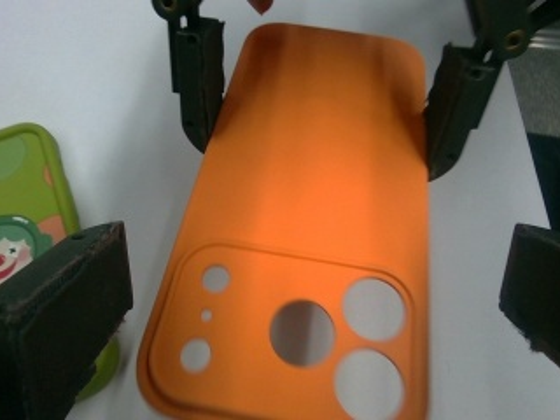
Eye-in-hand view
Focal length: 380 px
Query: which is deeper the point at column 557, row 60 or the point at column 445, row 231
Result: The point at column 557, row 60.
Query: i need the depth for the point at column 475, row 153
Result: About 229 millimeters.
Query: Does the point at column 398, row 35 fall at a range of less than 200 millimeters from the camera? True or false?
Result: False.
